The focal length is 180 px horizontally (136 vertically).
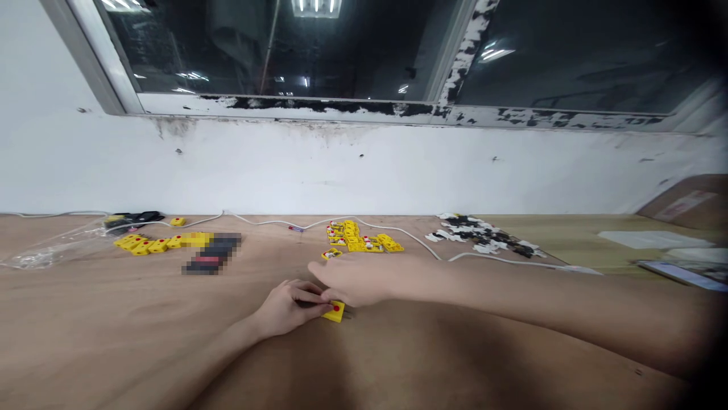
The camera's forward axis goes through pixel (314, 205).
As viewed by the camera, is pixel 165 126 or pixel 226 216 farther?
pixel 226 216

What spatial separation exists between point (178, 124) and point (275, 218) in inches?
18.77

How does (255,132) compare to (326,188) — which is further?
(326,188)

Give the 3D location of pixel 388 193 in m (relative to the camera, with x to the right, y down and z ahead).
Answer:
(0.288, -0.061, 0.697)

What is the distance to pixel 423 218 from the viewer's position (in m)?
0.722

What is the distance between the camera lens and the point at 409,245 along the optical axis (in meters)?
0.539

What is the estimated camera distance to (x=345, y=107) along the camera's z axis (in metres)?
0.532

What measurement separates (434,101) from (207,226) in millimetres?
895

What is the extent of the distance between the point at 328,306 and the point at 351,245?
9.23 inches

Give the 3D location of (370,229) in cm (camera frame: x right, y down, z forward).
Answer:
(19.2, 10.6, 61.8)

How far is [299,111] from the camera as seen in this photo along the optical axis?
53.5cm

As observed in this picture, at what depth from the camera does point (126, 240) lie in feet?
1.712

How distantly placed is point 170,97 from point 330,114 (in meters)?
0.453

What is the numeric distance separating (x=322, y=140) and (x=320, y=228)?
368mm

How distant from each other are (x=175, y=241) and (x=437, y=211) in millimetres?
955

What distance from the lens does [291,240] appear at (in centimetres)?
55.0

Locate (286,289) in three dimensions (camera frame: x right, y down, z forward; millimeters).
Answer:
(-49, 190, 312)

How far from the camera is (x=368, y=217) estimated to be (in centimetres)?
69.4

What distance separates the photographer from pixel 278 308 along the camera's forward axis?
0.950 feet

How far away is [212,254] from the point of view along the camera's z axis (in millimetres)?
455

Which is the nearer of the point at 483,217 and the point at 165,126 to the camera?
the point at 165,126
